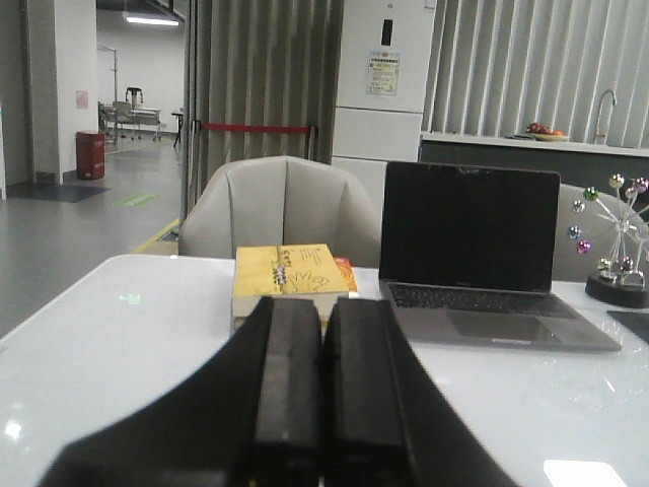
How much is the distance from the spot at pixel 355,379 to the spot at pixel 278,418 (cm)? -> distance from the spot at pixel 355,379 to the spot at pixel 278,418 is roughly 1.5 cm
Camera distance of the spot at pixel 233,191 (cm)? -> The spot at pixel 233,191 sits 114.5 cm from the camera.
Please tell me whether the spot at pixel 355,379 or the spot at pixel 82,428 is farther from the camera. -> Of the spot at pixel 355,379 and the spot at pixel 82,428, the camera is farther from the spot at pixel 82,428.
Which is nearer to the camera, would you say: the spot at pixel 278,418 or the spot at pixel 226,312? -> In the comparison between the spot at pixel 278,418 and the spot at pixel 226,312, the closer to the camera is the spot at pixel 278,418.
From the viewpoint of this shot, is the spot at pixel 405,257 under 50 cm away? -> No.
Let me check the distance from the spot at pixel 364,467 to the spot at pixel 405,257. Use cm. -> From the spot at pixel 364,467 to the spot at pixel 405,257 it is 78.2 cm.
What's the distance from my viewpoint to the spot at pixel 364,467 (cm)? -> The camera sees the spot at pixel 364,467 at a depth of 6.9 cm.
